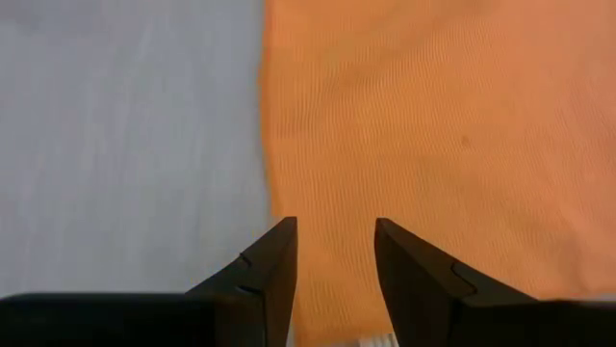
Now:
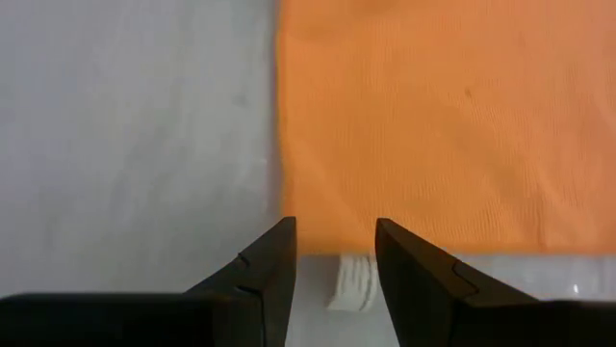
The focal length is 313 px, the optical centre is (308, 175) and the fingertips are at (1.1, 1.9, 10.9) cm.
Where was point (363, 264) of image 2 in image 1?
[386, 346]
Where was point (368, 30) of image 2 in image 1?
[352, 103]
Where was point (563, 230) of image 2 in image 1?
[606, 267]
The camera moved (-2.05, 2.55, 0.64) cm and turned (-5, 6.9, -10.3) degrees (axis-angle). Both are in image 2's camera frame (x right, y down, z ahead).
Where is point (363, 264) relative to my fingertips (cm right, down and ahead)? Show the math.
In image 1: (386, 346)
Lens distortion: small
With the camera's turn undone = (386, 346) rotated by (5, -6.9, 10.3) degrees = (317, 317)
Disparity in y = 317 - 264 = 53 px
Pixels from centre = 317 - 175 = 142 px
Depth = (focal length * move down - pixels from centre * move ahead) / disparity = (313 * 2.55 - 142 * 0.64) / 53 = (798.15 - 90.88) / 53 = 707.27 / 53 = 13.3 cm
Right of the camera = (x - centre x) * depth / focal length = (363 - 308) * 13.3 / 313 = 2.3 cm
Down from the camera = (y - centre y) * depth / focal length = (264 - 175) * 13.3 / 313 = 3.8 cm
Offset = (right, down, depth) - fingertips = (2.3, 3.8, 13.3) - (1.1, 1.9, 10.9) = (1.2, 1.9, 2.4) cm
If I closed now, would that point be between the fingertips? no
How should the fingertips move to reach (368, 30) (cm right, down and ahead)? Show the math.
In image 1: (352, 103)
Lens distortion: small
With the camera's turn undone = (352, 103) rotated by (5, -6.9, 10.3) degrees = (329, 81)
Disparity in y = 81 - 30 = 51 px
Pixels from centre = 81 - 175 = -94 px
Depth = (focal length * move down - pixels from centre * move ahead) / disparity = (313 * 2.55 - (-94) * 0.64) / 51 = (798.15 - (-60.16)) / 51 = 858.31 / 51 = 16.8 cm
Right of the camera = (x - centre x) * depth / focal length = (368 - 308) * 16.8 / 313 = 3.2 cm
Down from the camera = (y - centre y) * depth / focal length = (30 - 175) * 16.8 / 313 = -7.8 cm
Offset = (right, down, depth) - fingertips = (3.2, -7.8, 16.8) - (1.1, 1.9, 10.9) = (2.1, -9.7, 5.9) cm
If I closed now, would that point be between the fingertips? no
